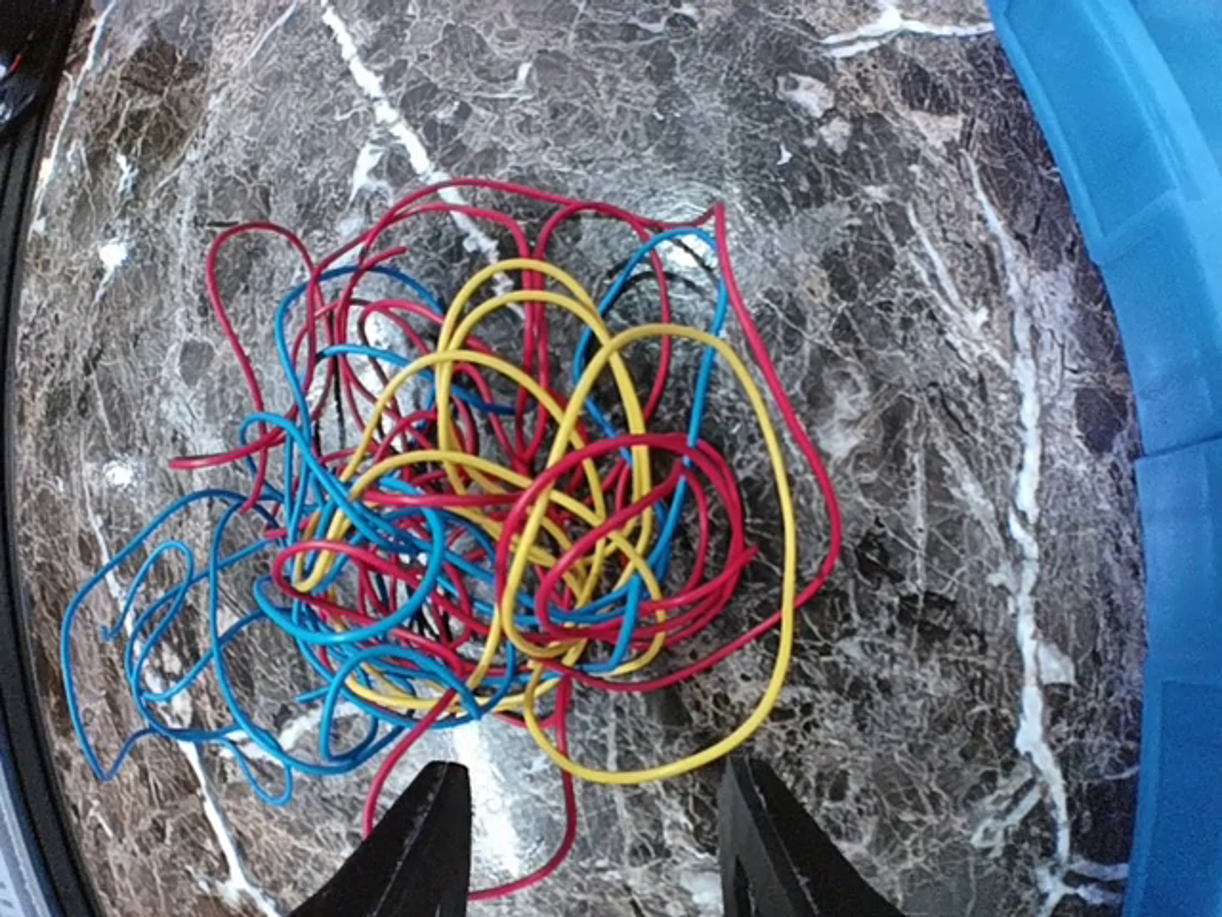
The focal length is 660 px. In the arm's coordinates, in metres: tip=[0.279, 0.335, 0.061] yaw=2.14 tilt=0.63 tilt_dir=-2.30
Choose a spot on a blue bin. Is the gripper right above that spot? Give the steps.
Blue bin: at (1121, 157)
Where the gripper would land: (608, 770)
Offset right in the picture ≈ 0.104 m
Offset up in the picture ≈ 0.107 m
Picture right, in the arm's axes = (cos(yaw), sin(yaw)) = (cos(2.14), sin(2.14)) = (-0.539, 0.842)
Picture up, in the arm's axes = (-sin(yaw), cos(yaw)) = (-0.842, -0.539)
Move = offset right · picture right + offset up · picture up = 0.104 · (-0.539, 0.842) + 0.107 · (-0.842, -0.539) = (-0.146, 0.030) m
Target = tip + move = (0.279, 0.335) + (-0.146, 0.030) = (0.133, 0.365) m
Length of the move = √((-0.146)² + 0.030²) = 0.149 m
Lined up (within 0.02 m)? 0.149 ≥ 0.02, so no
